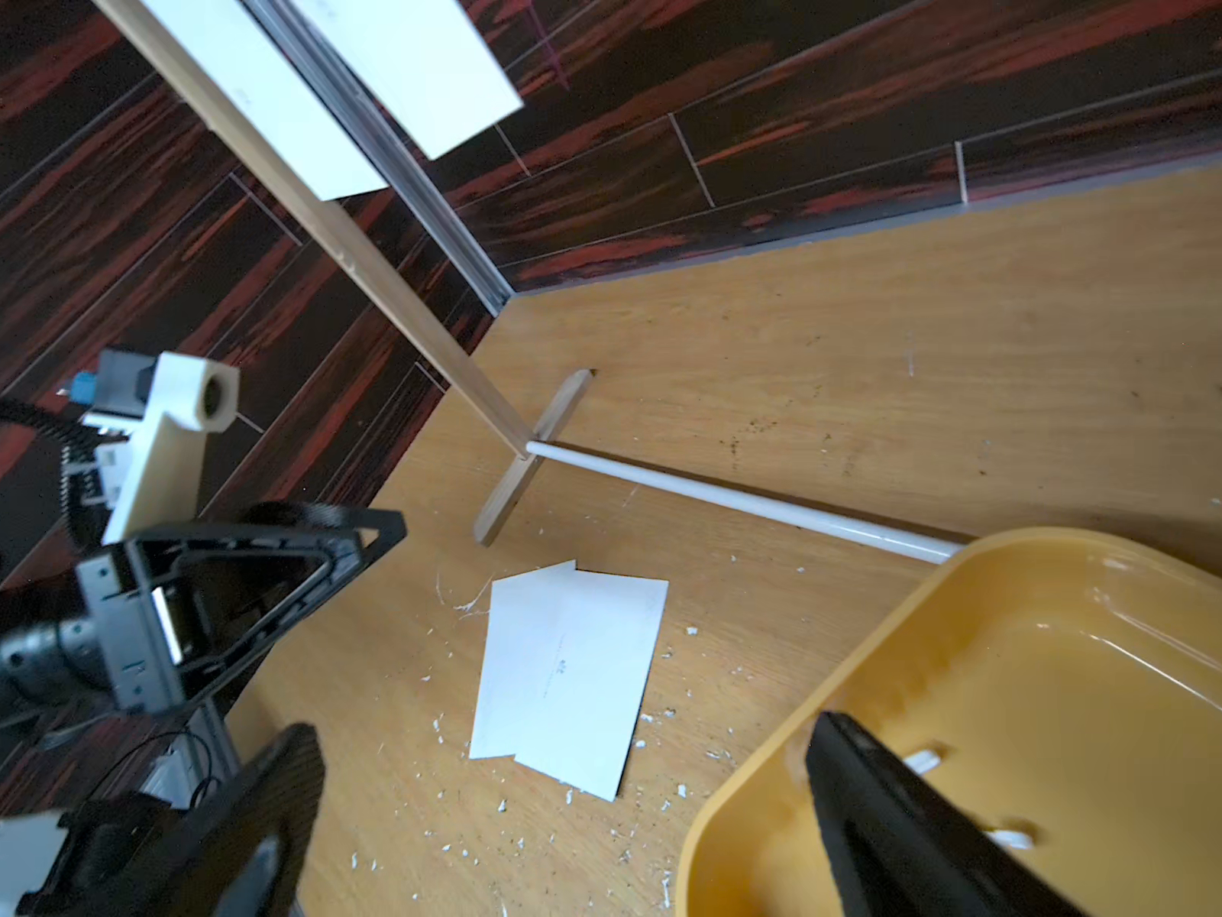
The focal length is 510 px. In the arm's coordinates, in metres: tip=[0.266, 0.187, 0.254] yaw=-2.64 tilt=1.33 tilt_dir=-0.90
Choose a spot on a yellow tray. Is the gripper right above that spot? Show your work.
Yellow tray: pixel (1084, 666)
Spot straight below the gripper: below the image
Gap right in the image ≈ 0.134 m
Gap up in the image ≈ 0.078 m
Image right, in the arm's axes = (cos(yaw), sin(yaw)) = (cos(-2.64), sin(-2.64)) = (-0.877, -0.481)
Image up, in the arm's axes = (-sin(yaw), cos(yaw)) = (0.481, -0.877)
Move = gap right × image right + gap up × image up = 0.134 × (-0.877, -0.481) + 0.078 × (0.481, -0.877) = (-0.080, -0.133) m
Goal = tip + move = (0.266, 0.187) + (-0.080, -0.133) = (0.186, 0.054) m
Length of the move = √((-0.080)² + (-0.133)²) = 0.155 m
Lined up (within 0.02 m)? 0.155 ≥ 0.02, so no
